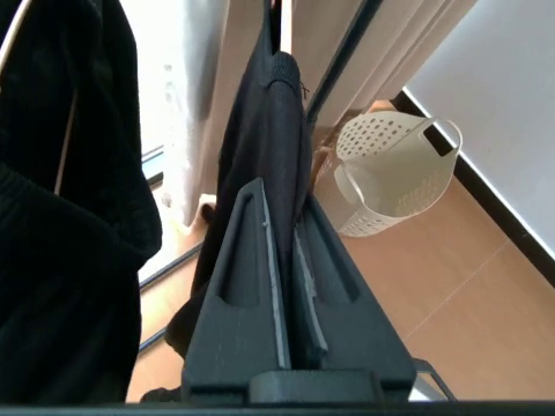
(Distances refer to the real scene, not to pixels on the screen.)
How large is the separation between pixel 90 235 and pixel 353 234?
125.5 centimetres

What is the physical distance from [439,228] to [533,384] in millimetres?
631

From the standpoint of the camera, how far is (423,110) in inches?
64.89

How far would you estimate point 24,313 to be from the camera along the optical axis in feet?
0.625

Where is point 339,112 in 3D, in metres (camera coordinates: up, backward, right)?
(0.298, -1.184, 0.190)

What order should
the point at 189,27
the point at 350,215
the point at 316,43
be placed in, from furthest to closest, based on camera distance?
the point at 350,215
the point at 316,43
the point at 189,27

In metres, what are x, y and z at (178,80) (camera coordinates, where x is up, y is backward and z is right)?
(0.215, -0.614, -0.167)

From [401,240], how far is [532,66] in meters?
0.723

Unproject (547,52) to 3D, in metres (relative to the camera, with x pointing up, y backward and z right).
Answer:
(0.482, -1.211, 0.832)

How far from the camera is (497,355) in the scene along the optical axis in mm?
1409

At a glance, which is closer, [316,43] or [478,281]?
[316,43]

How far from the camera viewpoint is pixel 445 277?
1.491 m

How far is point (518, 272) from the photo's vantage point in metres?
1.568

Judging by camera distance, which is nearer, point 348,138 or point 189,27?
point 189,27

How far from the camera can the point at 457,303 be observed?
1.460 metres

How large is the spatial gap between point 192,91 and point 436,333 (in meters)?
1.246

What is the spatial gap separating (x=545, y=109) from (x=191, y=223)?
124.3 cm

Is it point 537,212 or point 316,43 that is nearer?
point 316,43

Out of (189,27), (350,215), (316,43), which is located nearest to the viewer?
(189,27)

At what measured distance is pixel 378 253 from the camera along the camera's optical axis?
57.94 inches

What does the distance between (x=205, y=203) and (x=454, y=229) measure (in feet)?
3.360

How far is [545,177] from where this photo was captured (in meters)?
1.398

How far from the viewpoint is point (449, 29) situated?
1.285 m
